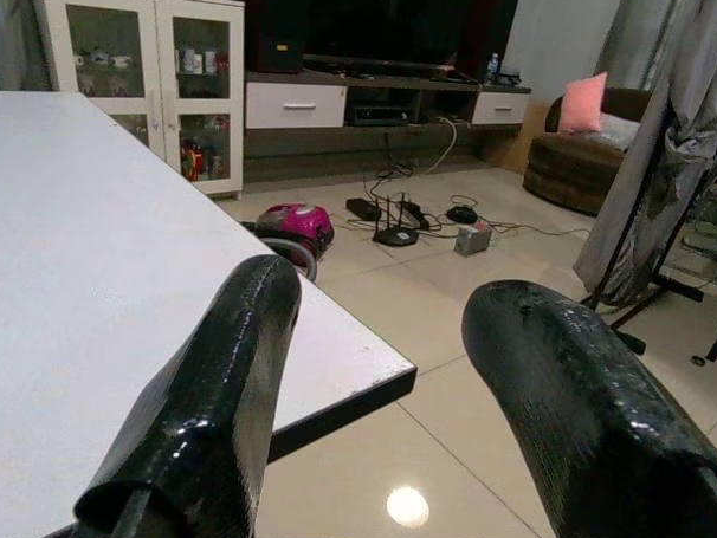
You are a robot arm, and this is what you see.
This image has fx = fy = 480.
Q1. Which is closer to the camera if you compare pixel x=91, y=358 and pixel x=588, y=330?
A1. Pixel x=588, y=330.

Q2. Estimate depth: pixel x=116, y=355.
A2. 0.217 m.

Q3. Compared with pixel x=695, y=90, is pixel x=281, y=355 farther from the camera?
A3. No.

